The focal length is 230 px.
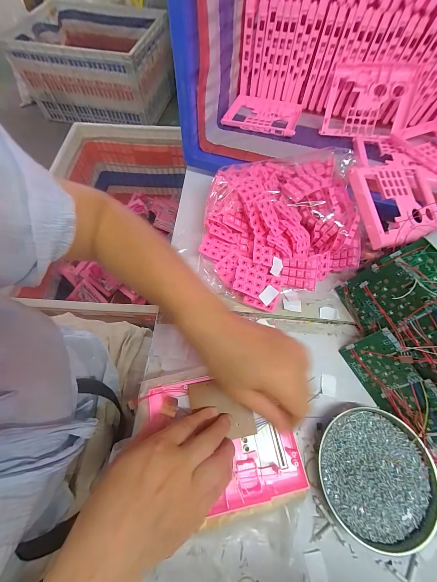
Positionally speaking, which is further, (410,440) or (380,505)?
(410,440)

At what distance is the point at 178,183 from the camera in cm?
123.7

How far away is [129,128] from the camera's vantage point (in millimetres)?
961

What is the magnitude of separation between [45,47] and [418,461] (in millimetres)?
2238

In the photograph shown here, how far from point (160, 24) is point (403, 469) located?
7.545 feet

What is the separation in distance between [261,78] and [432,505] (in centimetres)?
81.0

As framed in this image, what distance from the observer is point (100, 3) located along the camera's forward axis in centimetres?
153.1

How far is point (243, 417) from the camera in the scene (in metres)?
0.28

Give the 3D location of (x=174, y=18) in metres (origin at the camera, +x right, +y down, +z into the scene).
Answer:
(-0.061, -0.383, 0.325)

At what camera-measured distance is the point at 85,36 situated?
1.65 m

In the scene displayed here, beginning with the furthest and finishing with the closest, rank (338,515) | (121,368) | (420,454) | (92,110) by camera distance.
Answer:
(92,110) → (121,368) → (420,454) → (338,515)

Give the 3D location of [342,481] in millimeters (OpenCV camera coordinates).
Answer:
(147, 226, 274)

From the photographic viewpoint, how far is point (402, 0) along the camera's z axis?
402mm

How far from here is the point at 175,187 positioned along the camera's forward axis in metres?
1.27

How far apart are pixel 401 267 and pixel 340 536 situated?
1.056 ft

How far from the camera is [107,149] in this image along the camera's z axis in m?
1.06

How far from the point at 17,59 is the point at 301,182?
2.06 meters

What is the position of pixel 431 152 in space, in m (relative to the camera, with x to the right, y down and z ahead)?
(0.410, -0.266, 0.446)

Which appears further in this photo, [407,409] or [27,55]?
[27,55]

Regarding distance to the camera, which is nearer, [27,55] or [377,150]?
[377,150]

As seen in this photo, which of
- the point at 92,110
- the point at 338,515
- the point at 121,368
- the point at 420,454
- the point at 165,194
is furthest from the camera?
the point at 92,110

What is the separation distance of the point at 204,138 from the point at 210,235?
0.24 metres

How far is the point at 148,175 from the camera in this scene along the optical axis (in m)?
1.18
